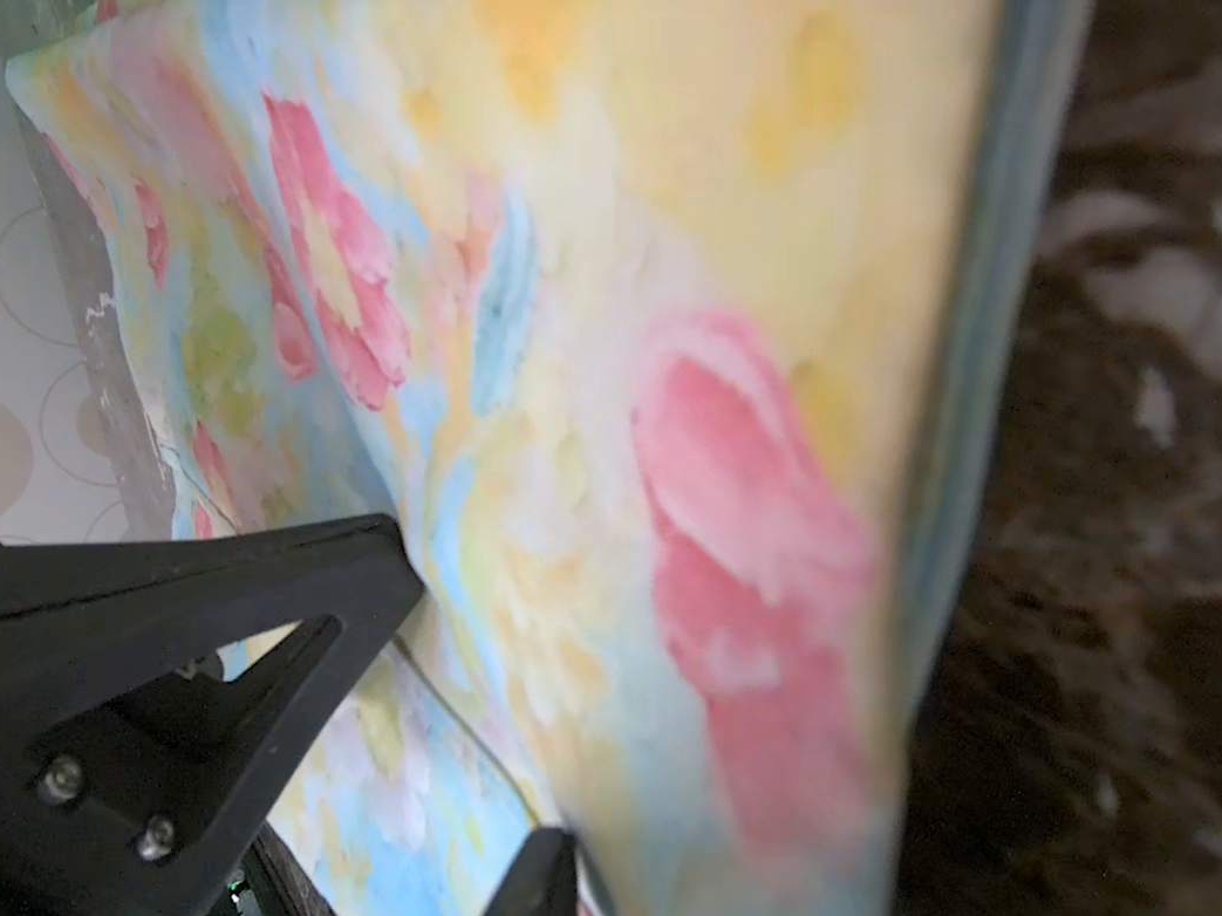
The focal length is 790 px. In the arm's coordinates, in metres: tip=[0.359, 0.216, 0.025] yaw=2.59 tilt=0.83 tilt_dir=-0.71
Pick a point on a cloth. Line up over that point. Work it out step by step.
Cloth: at (652, 82)
Where the gripper would land: (756, 801)
Error right in the picture ≈ 0.004 m
Error up in the picture ≈ 0.082 m
Picture right, in the arm's axes = (cos(yaw), sin(yaw)) = (cos(2.59), sin(2.59)) = (-0.852, 0.524)
Picture up, in the arm's axes = (-sin(yaw), cos(yaw)) = (-0.524, -0.852)
Move = error right × picture right + error up × picture up = 0.004 × (-0.852, 0.524) + 0.082 × (-0.524, -0.852) = (-0.046, -0.068) m
Goal = tip + move = (0.359, 0.216) + (-0.046, -0.068) = (0.313, 0.148) m
Distance to move = √((-0.046)² + (-0.068)²) = 0.082 m
Already lined up (within 0.02 m)? 0.082 ≥ 0.02, so no
